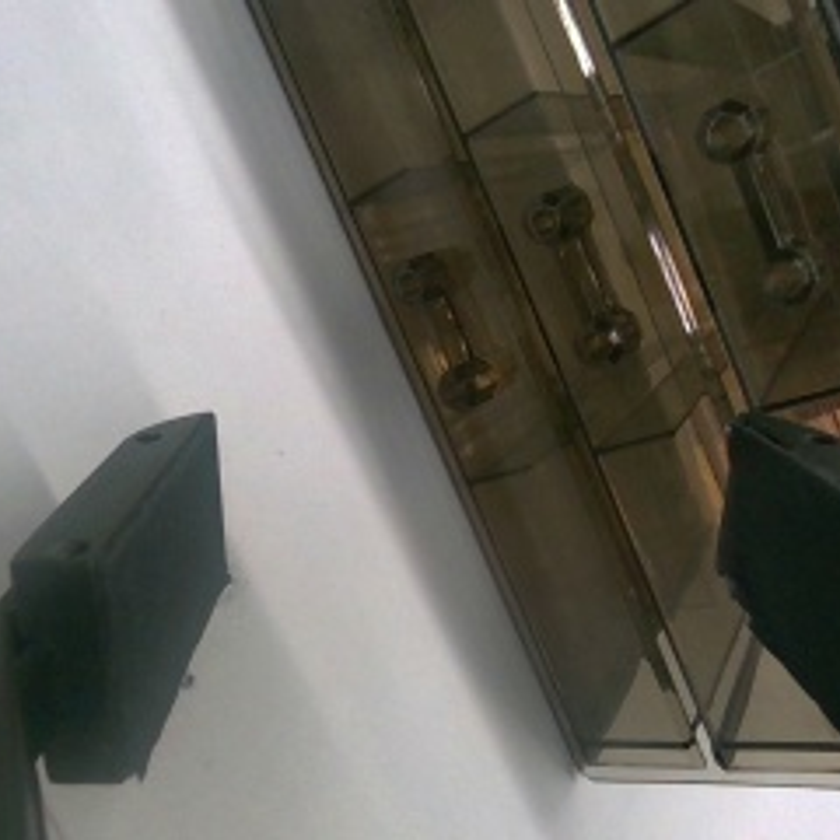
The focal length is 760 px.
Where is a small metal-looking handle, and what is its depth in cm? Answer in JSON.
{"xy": [558, 215], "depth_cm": 14.1}
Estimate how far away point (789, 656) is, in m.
0.088
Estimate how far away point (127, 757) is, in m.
0.070
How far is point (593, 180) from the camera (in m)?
0.143
